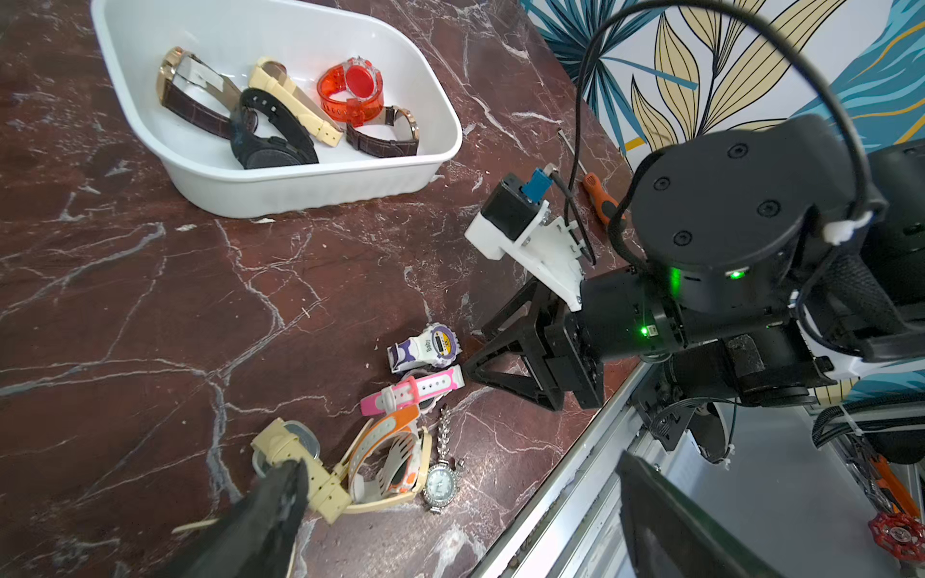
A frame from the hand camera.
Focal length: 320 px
Q: Splitting the image down the middle and listing items per half, on which half's list, right or left, does the beige watch located at x=271, y=79 not appear?
A: Right.
Q: In an image editor, if I drag the red translucent watch located at x=354, y=77 horizontally until it overlaps the gripper, which direction, right or left, do I drag?
A: Right.
Q: If the wrist turned the camera toward the white storage box located at x=310, y=37, would it be turning left or right?
A: Left.
